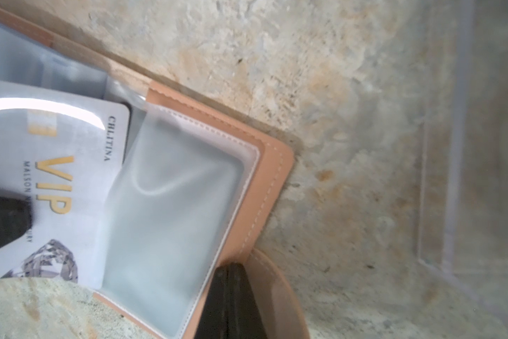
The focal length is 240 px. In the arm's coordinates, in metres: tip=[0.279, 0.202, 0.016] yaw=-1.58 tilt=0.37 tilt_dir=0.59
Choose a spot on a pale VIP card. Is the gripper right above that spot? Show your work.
Pale VIP card: pixel (23, 150)
Spot straight below the gripper: (235, 264)
Error right in the image ≈ -0.078 m
Error up in the image ≈ 0.047 m
Image right, in the arm's axes = (cos(yaw), sin(yaw)) = (cos(-1.58), sin(-1.58)) = (-0.009, -1.000)
Image up, in the arm's axes = (-sin(yaw), cos(yaw)) = (1.000, -0.009)
Move = error right · image right + error up · image up = -0.078 · (-0.009, -1.000) + 0.047 · (1.000, -0.009) = (0.048, 0.078) m
New position = tip + move = (0.279, 0.202) + (0.048, 0.078) = (0.327, 0.280) m
Distance to move = √(0.048² + 0.078²) = 0.092 m
Lined up (within 0.02 m)? 0.092 ≥ 0.02, so no
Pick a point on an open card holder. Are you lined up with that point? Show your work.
Open card holder: pixel (268, 180)
Spot straight below the gripper: (235, 264)
Error right in the image ≈ 0.013 m
Error up in the image ≈ 0.037 m
Image right, in the arm's axes = (cos(yaw), sin(yaw)) = (cos(-1.58), sin(-1.58)) = (-0.009, -1.000)
Image up, in the arm's axes = (-sin(yaw), cos(yaw)) = (1.000, -0.009)
Move = error right · image right + error up · image up = 0.013 · (-0.009, -1.000) + 0.037 · (1.000, -0.009) = (0.037, -0.013) m
New position = tip + move = (0.279, 0.202) + (0.037, -0.013) = (0.316, 0.189) m
Distance to move = √(0.037² + (-0.013)²) = 0.039 m
Lined up (within 0.02 m)? 0.039 ≥ 0.02, so no
